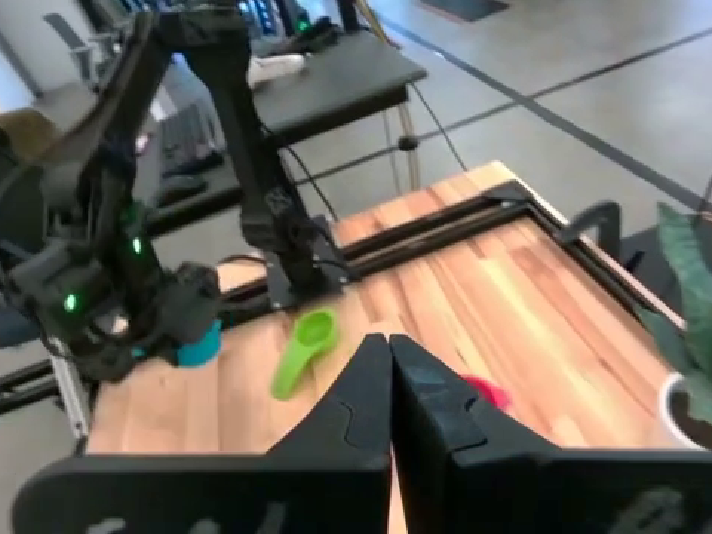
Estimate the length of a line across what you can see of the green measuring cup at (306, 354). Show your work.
Real size ≈ 12.8 cm
Opposite edges: (290, 397), (325, 308)
Size in the image = √((325 - 290)² + (397 - 308)²) = 96 px
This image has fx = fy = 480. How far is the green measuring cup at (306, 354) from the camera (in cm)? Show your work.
Depth = focal length · real size / size in the image = 480 · 12.8 / 96 = 64.0 cm
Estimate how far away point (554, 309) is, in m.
0.611
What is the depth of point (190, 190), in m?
1.013
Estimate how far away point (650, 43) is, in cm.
308.6
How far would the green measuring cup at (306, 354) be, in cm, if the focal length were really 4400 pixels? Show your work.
Depth = focal length · real size / size in the image = 4400 · 12.8 / 96 = 586.7 cm
